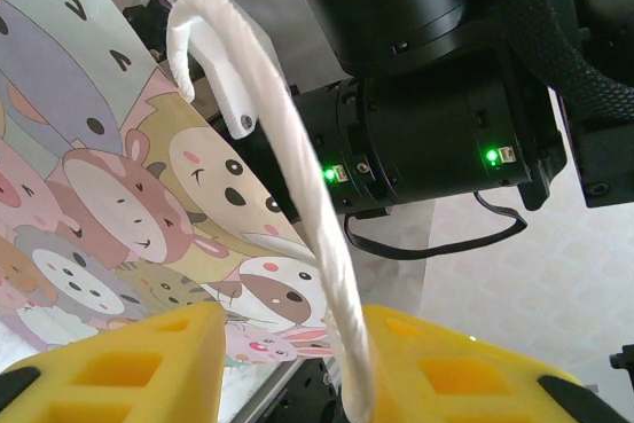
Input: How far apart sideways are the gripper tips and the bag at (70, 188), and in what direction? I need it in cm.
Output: 8 cm to the left
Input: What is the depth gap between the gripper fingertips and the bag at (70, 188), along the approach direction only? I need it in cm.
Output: Approx. 7 cm
